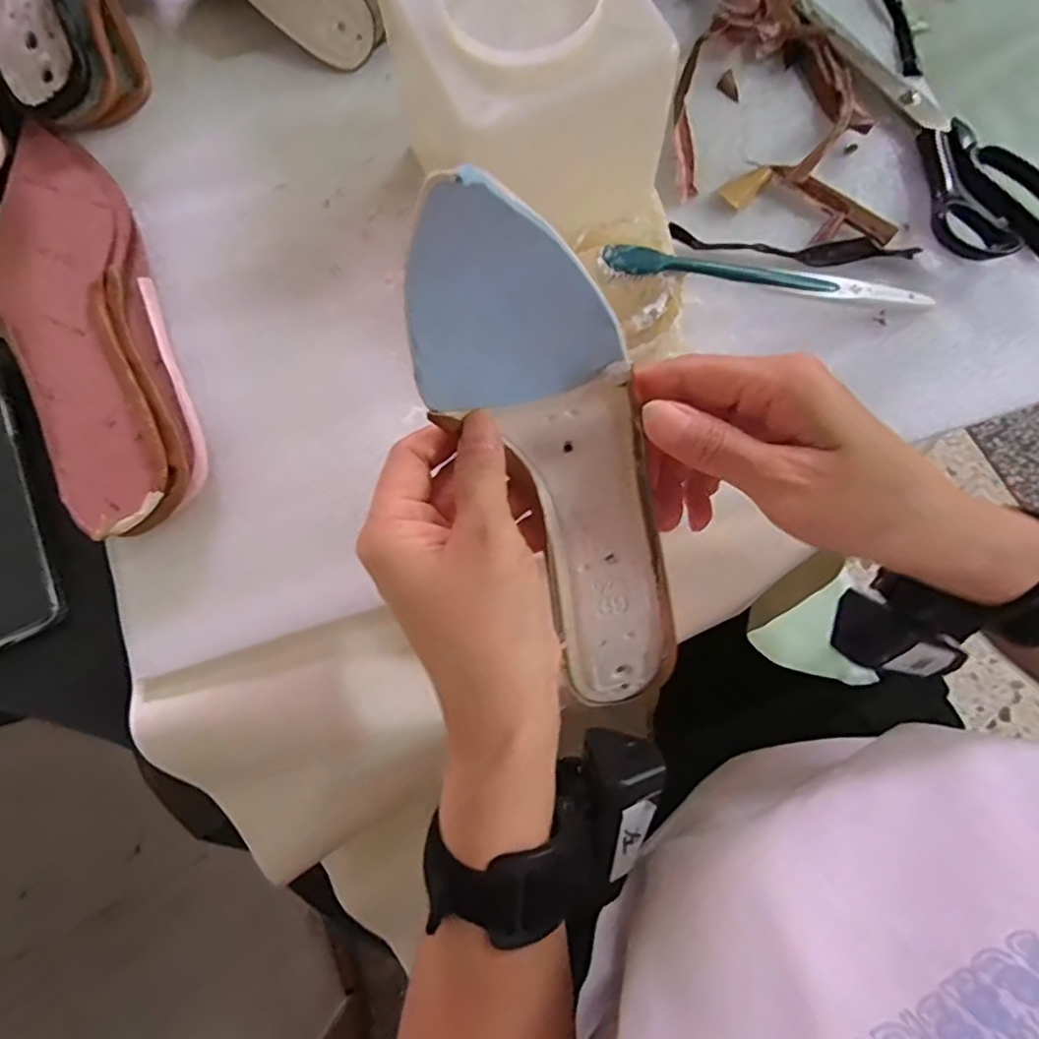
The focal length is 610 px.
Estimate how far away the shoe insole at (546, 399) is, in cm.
23.7
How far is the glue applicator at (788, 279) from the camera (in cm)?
30.6
